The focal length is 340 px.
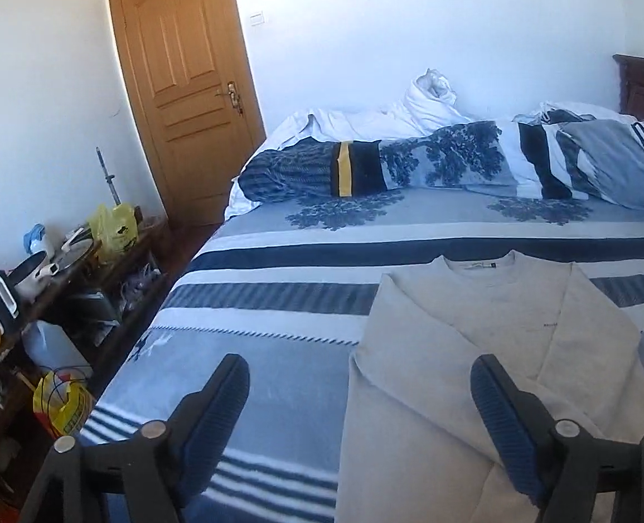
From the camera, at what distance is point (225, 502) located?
35.5cm

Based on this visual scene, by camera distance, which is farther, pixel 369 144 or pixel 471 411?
pixel 369 144

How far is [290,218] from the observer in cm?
107.2

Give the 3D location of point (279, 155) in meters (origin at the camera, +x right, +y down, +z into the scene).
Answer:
(-0.158, -0.373, 1.170)

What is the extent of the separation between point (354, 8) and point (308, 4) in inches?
10.53

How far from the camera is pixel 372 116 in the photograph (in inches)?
54.02

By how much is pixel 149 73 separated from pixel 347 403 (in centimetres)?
242.2

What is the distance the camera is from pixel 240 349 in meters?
0.611

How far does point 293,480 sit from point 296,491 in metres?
0.017

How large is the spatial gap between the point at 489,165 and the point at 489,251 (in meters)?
0.408

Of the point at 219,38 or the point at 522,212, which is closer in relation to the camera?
the point at 522,212

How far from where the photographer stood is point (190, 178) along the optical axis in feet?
7.588

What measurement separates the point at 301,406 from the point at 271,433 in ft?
0.206

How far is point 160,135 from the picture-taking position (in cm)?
214.5

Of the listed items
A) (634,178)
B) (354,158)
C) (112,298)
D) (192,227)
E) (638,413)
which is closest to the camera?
(638,413)

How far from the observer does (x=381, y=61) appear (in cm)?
167.3

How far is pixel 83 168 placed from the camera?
1.674 meters

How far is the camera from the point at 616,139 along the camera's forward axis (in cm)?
65.0

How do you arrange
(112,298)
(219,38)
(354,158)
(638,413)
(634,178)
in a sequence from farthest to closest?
(219,38) > (112,298) > (354,158) > (634,178) > (638,413)

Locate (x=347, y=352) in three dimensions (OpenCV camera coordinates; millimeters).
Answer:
(40, 151, 553)

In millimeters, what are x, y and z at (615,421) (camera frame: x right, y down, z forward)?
(399, 227, 303)

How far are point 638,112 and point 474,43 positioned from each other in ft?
3.493

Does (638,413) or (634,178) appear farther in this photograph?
(634,178)
